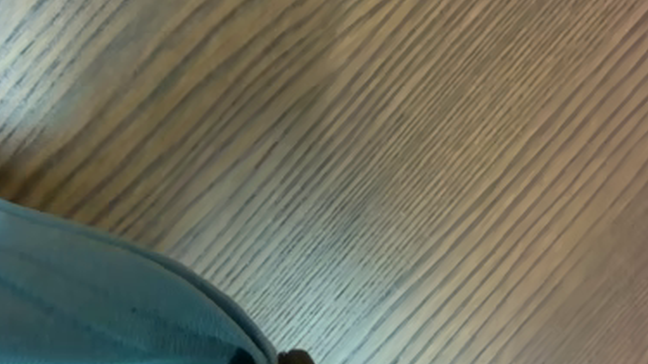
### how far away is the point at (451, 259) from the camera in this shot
From where the picture was taken, the point at (451, 259) is about 10.9 inches away.

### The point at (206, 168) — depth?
Looking through the camera, the point at (206, 168) is about 8.8 inches away.

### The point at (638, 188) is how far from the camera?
The z-distance from the camera to the point at (638, 188) is 12.1 inches.

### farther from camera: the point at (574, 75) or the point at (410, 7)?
For the point at (574, 75) versus the point at (410, 7), the deeper object is the point at (574, 75).

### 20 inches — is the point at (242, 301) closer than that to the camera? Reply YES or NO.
YES

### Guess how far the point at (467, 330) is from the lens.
The point at (467, 330) has a depth from the camera of 11.5 inches.

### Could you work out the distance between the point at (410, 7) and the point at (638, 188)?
Between the point at (410, 7) and the point at (638, 188), the distance is 6.4 inches.

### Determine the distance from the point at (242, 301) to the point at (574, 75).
The distance of the point at (242, 301) from the point at (574, 75) is about 7.4 inches.

